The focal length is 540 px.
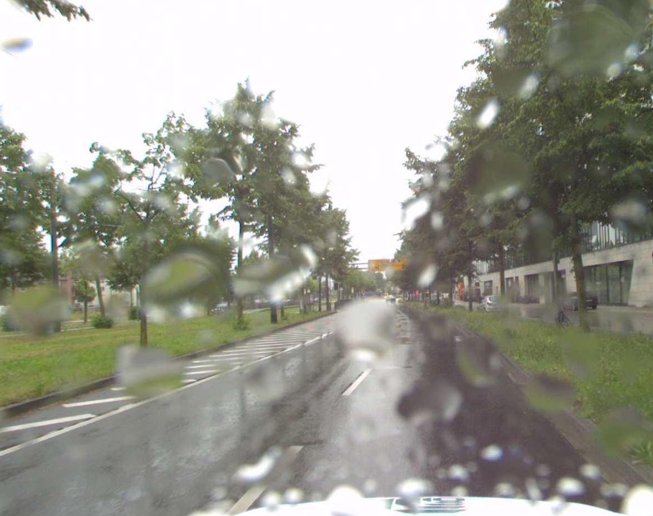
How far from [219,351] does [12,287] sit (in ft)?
124

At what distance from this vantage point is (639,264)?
1403 inches

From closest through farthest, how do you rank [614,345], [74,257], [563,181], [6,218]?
[614,345]
[563,181]
[6,218]
[74,257]

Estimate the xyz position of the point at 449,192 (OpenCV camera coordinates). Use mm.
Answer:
(5709, -2916, 23934)

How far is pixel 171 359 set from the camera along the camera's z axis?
13516mm

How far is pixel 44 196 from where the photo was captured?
2765 centimetres

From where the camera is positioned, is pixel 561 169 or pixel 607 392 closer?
pixel 607 392

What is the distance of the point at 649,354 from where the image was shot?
27.7ft

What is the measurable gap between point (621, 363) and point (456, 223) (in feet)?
82.4

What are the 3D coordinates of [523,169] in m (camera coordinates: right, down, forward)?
(5.10, -2.24, 13.28)

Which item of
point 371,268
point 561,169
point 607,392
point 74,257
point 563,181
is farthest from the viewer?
point 371,268

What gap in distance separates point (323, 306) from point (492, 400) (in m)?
48.3

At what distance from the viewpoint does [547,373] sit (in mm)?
8083

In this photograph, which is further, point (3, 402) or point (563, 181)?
point (563, 181)

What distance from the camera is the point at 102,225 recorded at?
35192 mm

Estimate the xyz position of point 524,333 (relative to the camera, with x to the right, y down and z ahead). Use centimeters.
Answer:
(616, 231, 1570)

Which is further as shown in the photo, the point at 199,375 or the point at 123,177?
the point at 123,177

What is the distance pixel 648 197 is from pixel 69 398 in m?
13.6

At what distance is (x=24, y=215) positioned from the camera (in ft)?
89.8

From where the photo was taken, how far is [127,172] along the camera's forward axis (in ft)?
49.2

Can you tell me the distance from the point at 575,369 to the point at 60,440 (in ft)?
23.6

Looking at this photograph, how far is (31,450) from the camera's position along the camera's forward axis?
633 cm

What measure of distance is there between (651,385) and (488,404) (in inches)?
85.5
